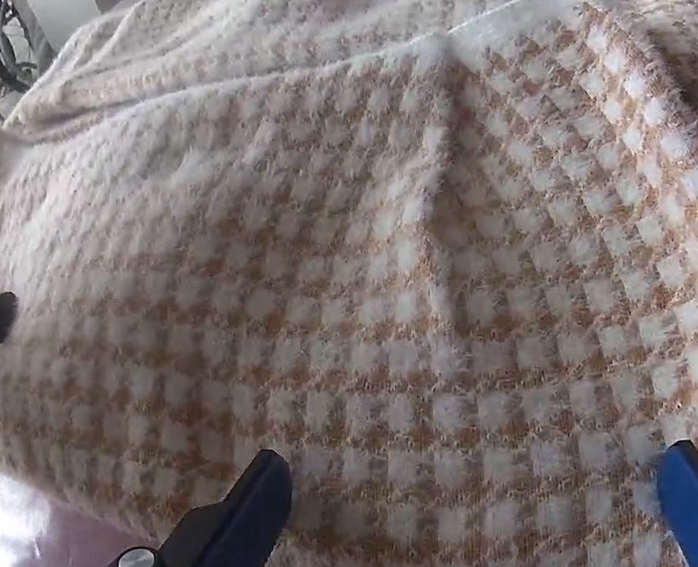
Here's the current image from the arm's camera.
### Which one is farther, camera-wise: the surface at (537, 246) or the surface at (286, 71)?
The surface at (286, 71)

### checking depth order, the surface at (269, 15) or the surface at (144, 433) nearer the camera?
The surface at (144, 433)

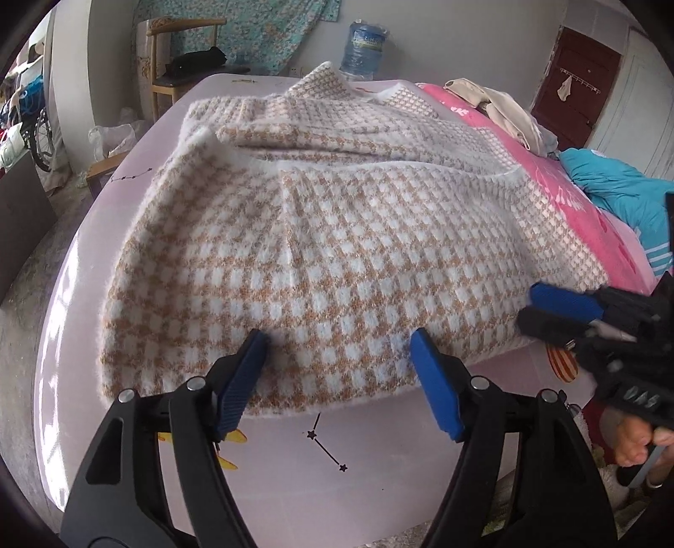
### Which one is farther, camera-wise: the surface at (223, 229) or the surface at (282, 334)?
The surface at (223, 229)

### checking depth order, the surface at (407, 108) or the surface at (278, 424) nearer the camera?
The surface at (278, 424)

